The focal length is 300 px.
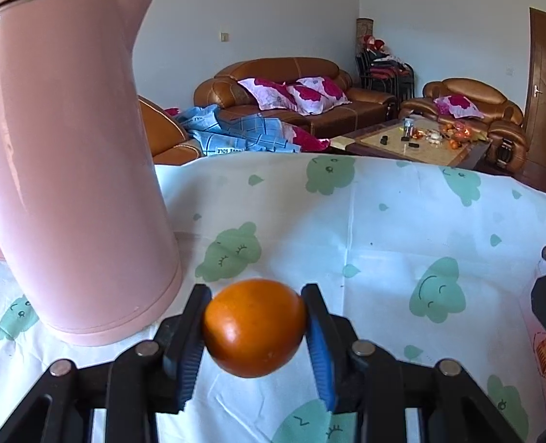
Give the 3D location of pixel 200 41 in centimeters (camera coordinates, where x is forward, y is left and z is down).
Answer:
(221.2, 61.9, -160.0)

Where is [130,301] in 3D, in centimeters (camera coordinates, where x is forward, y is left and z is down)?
(17.5, 9.4, 5.4)

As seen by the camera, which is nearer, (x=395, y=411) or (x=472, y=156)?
(x=395, y=411)

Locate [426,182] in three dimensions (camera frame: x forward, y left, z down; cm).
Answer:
(24.7, -14.4, -3.5)

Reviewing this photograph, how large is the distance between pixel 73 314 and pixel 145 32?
96.83 inches

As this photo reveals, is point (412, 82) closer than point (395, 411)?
No

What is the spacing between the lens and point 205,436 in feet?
0.402

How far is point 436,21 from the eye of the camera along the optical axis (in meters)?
2.878

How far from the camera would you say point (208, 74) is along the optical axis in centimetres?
241.1

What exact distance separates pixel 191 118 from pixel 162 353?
1.288 meters

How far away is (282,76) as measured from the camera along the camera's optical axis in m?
2.618

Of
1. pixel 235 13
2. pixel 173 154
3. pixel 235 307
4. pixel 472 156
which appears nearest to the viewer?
pixel 235 307

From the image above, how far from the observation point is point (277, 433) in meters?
0.125

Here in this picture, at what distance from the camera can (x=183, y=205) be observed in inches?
10.88

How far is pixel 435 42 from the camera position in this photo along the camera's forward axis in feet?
9.982

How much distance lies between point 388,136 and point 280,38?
6.478 feet

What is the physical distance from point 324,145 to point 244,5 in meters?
1.967

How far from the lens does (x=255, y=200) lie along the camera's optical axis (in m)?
0.261

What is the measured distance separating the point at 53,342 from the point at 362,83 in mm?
4225

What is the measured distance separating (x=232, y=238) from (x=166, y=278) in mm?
70

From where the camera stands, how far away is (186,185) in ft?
0.930

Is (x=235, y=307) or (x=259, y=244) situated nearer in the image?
(x=235, y=307)

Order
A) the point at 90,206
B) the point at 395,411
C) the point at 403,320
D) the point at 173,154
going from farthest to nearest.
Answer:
the point at 173,154 > the point at 403,320 > the point at 90,206 > the point at 395,411
